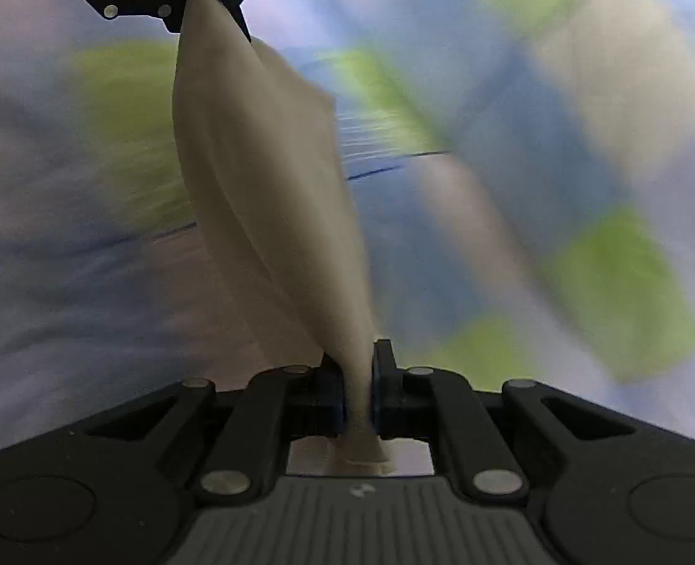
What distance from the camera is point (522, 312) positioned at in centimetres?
40.1

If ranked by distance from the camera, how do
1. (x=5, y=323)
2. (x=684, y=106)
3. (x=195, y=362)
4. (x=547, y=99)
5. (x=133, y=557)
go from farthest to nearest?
(x=547, y=99)
(x=684, y=106)
(x=195, y=362)
(x=5, y=323)
(x=133, y=557)

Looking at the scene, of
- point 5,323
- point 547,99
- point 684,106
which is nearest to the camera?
point 5,323

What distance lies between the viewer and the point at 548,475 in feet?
0.207

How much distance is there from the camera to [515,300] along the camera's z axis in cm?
40.4

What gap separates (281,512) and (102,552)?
0.077ft

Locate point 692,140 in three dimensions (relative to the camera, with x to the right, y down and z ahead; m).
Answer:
(0.314, -0.121, 0.313)

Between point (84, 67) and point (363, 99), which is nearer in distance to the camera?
point (84, 67)

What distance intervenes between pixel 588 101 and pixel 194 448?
434 millimetres

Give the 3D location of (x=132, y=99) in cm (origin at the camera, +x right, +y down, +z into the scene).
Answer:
(-14.0, -11.4, 25.4)

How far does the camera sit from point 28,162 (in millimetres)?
193

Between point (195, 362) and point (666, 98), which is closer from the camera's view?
point (195, 362)

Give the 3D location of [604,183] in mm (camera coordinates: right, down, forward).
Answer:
(250, -91, 386)

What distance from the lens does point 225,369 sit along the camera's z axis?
0.711 feet

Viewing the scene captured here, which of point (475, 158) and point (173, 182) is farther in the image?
point (475, 158)

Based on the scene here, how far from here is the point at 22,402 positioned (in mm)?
152

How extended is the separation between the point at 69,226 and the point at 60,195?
0.019 meters

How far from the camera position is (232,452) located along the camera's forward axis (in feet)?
0.214

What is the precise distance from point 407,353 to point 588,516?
0.249 m

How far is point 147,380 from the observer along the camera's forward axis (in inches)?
7.55

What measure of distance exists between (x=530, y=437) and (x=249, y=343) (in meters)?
0.179

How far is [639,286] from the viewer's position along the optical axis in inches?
15.62

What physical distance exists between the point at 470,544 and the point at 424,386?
0.167ft
